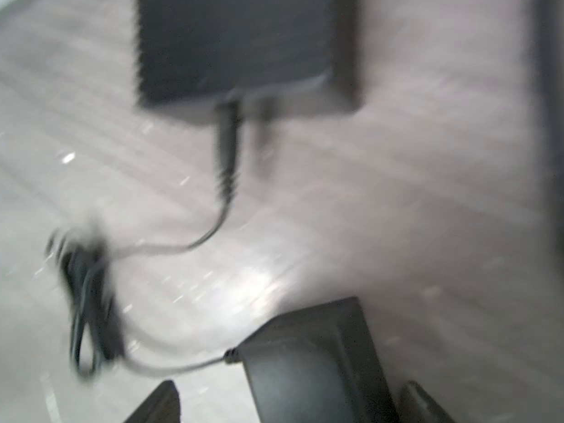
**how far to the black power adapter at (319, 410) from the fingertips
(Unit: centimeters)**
roughly 1.6 cm

